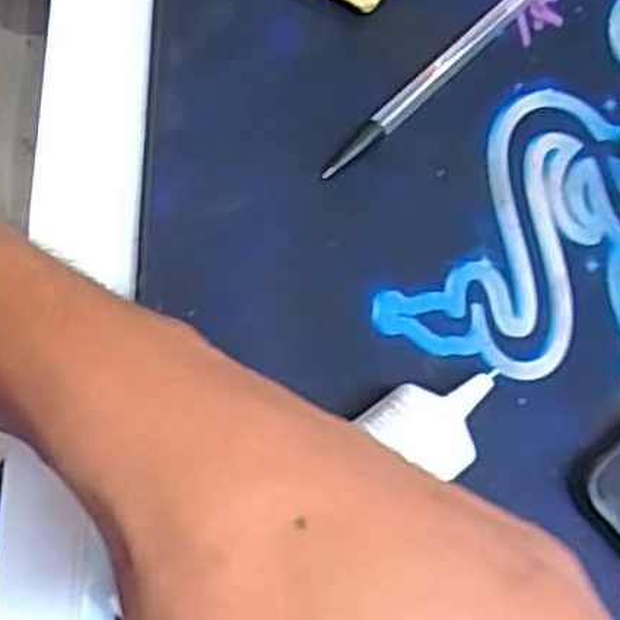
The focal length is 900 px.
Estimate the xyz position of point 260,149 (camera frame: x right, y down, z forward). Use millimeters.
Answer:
(-18, -57, 321)

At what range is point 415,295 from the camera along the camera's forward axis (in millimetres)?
316

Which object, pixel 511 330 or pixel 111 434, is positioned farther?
pixel 511 330

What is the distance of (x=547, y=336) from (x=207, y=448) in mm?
170

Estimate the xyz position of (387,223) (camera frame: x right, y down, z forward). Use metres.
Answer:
(0.026, -0.030, 0.321)

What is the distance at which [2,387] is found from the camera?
7.95 inches

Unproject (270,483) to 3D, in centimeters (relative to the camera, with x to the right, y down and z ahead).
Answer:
(-0.8, 3.3, 17.8)

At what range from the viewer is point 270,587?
0.166 meters

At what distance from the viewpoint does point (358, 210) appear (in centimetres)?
32.2

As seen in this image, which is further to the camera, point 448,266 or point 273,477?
point 448,266

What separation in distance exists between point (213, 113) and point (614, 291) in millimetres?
150

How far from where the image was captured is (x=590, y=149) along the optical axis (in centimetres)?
33.9

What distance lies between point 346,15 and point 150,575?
0.768ft

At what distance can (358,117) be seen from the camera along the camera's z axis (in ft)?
1.069

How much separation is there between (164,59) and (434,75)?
0.098 meters

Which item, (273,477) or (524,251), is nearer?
(273,477)

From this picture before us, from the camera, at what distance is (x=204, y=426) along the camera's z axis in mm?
186

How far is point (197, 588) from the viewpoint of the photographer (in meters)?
0.168

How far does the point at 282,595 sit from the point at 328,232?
0.567 ft

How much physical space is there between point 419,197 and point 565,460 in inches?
3.86

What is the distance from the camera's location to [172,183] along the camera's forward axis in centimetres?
31.5
